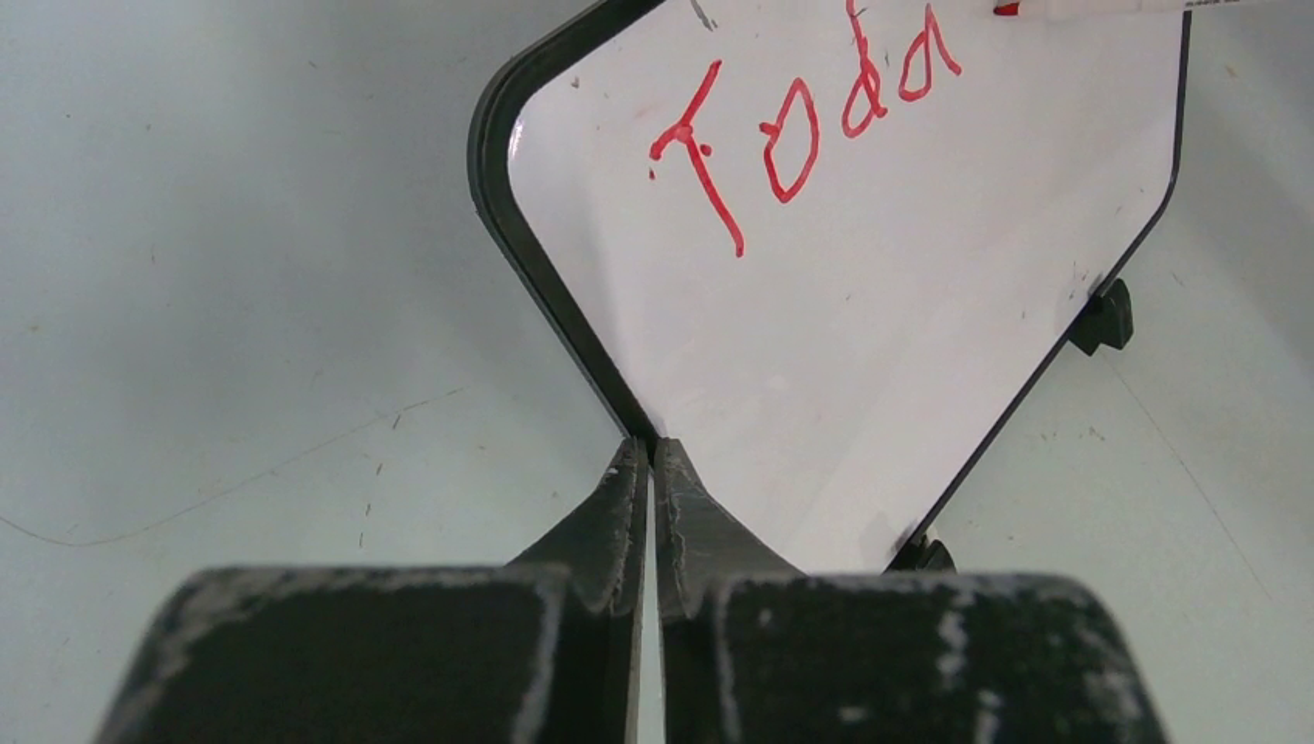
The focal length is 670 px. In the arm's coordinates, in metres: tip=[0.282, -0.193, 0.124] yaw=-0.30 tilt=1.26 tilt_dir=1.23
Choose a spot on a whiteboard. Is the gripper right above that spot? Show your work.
Whiteboard: pixel (818, 197)
Spot straight below the gripper: (623, 539)
Offset right in the image ~ 0.038 m
Offset up in the image ~ 0.062 m
Image right, in the arm's axes = (cos(yaw), sin(yaw)) = (cos(-0.30), sin(-0.30)) = (0.955, -0.296)
Image up, in the arm's axes = (-sin(yaw), cos(yaw)) = (0.296, 0.955)
Move = offset right * image right + offset up * image up = 0.038 * (0.955, -0.296) + 0.062 * (0.296, 0.955) = (0.055, 0.048) m
New position = tip + move = (0.282, -0.193) + (0.055, 0.048) = (0.337, -0.145) m
Length of the move = sqrt(0.055**2 + 0.048**2) = 0.073 m
Lined up (within 0.02 m)? 0.073 >= 0.02, so no
